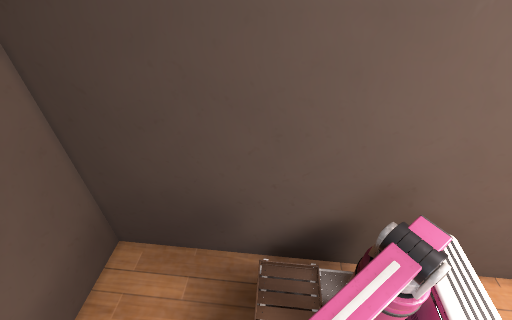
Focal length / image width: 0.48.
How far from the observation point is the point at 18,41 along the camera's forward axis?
947 mm

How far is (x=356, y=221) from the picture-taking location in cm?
143.7

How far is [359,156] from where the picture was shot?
1141mm

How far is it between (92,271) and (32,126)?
95.4 centimetres

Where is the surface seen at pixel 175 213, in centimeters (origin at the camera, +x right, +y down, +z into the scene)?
(-49.1, 32.6, 155.3)

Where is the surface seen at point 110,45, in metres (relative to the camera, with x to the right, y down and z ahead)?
(-0.528, -0.416, 0.924)

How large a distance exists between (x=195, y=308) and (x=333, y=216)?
97.4cm

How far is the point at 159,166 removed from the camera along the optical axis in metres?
1.303

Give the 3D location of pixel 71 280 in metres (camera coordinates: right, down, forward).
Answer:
(-1.018, 0.665, 1.405)

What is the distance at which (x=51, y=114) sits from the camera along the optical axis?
1.153 m

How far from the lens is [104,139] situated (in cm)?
122.0

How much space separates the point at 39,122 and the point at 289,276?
1430mm

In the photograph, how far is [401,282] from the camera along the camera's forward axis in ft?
2.364

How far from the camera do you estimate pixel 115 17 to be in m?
0.861

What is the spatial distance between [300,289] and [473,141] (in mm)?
1045

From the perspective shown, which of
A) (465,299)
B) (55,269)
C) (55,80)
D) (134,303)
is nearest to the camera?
(465,299)

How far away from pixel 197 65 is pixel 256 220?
943 millimetres

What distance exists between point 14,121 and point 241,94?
92.9 cm

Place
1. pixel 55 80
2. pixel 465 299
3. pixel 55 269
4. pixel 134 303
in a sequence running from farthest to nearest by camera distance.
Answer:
1. pixel 134 303
2. pixel 55 269
3. pixel 55 80
4. pixel 465 299

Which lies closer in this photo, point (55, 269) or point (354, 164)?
point (354, 164)

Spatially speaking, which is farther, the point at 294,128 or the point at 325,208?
the point at 325,208

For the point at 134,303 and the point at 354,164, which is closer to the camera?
the point at 354,164

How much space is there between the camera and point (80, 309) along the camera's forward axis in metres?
1.492
